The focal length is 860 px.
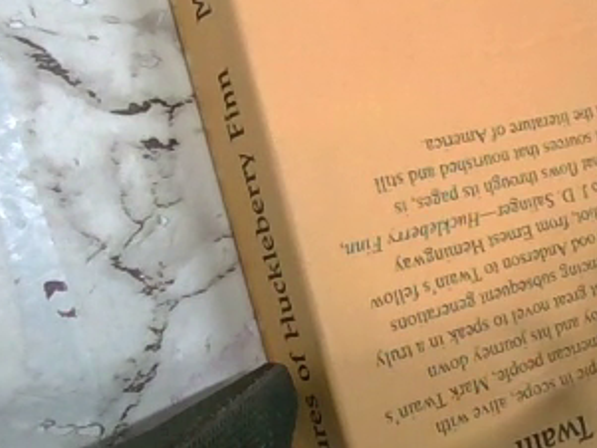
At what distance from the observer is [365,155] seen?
14.9 cm

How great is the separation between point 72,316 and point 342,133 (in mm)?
50

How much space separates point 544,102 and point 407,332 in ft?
0.17

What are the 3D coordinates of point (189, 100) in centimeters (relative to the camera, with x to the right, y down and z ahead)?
(-1.8, -2.2, 16.2)

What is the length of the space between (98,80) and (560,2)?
0.282ft

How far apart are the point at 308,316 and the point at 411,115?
0.04 m

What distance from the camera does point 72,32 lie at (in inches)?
5.89

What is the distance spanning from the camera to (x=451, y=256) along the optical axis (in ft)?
0.49

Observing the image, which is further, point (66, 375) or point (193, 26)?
point (193, 26)

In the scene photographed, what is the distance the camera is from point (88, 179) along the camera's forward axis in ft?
0.48

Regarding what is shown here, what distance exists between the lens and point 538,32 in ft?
0.54

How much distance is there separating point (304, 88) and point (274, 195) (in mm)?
18

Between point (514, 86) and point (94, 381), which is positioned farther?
point (514, 86)

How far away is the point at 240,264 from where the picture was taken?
161mm

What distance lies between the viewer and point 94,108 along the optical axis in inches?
5.87

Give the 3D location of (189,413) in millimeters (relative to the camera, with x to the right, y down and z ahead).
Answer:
(-14, 25, 120)

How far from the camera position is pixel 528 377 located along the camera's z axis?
15.1cm

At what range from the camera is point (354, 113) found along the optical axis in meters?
0.15

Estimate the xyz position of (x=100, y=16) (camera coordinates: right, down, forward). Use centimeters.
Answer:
(-3.1, -3.3, 15.4)
